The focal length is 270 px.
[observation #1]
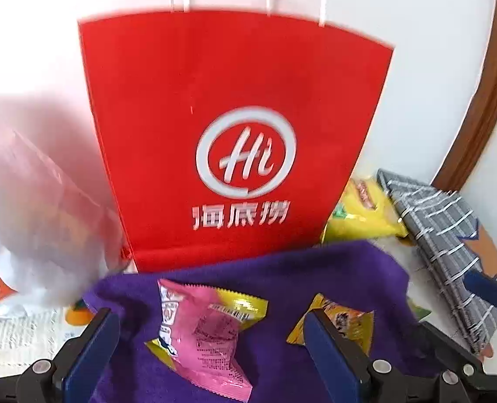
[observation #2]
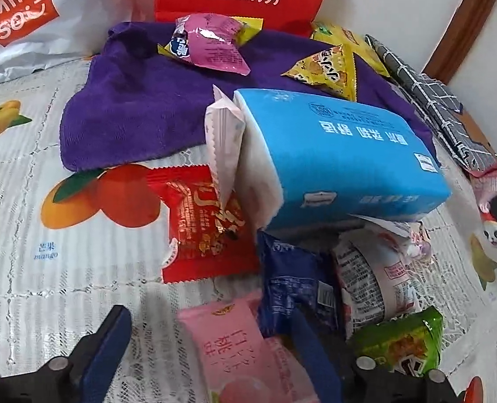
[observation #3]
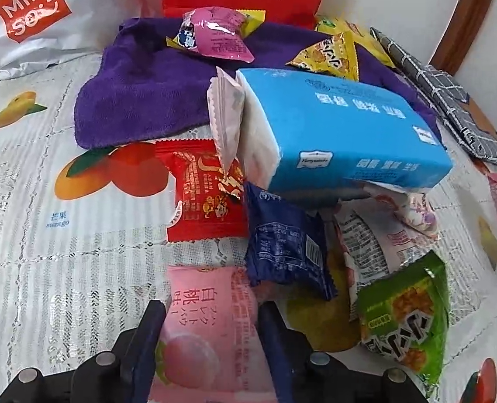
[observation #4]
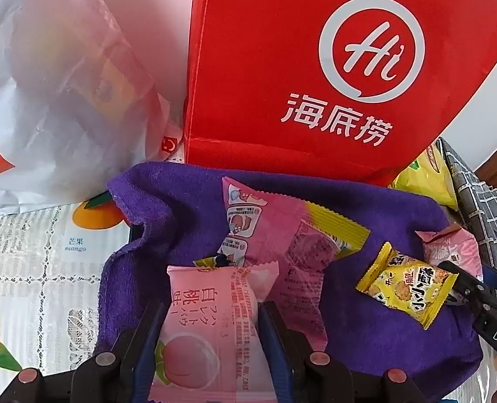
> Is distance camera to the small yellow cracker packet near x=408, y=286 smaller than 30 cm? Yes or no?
Yes
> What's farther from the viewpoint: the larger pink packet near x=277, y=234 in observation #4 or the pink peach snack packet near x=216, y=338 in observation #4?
The larger pink packet
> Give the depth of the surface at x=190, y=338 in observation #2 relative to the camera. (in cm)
11.8 cm
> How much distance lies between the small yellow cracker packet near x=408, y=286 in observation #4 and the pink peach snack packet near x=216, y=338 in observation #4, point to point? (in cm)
17.6 cm
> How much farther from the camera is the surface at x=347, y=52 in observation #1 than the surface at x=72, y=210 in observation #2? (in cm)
2.8 cm
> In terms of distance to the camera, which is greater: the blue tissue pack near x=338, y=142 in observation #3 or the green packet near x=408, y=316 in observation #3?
The blue tissue pack
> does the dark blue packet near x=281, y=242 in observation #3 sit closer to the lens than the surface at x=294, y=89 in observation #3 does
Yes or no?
Yes
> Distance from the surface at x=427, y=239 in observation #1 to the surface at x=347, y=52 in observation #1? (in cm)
30.4 cm
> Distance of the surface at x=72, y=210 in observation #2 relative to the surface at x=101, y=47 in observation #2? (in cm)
25.6 cm
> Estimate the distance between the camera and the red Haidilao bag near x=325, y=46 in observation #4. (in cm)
14.3 cm
